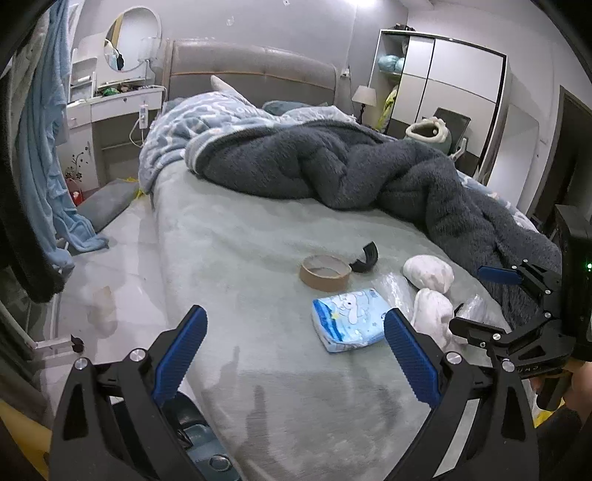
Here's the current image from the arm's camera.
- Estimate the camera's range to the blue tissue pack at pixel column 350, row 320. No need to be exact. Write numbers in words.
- twenty centimetres
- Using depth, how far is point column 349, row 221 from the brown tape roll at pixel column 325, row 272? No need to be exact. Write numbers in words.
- seventeen centimetres
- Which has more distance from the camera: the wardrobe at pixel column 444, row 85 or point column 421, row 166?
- the wardrobe at pixel column 444, row 85
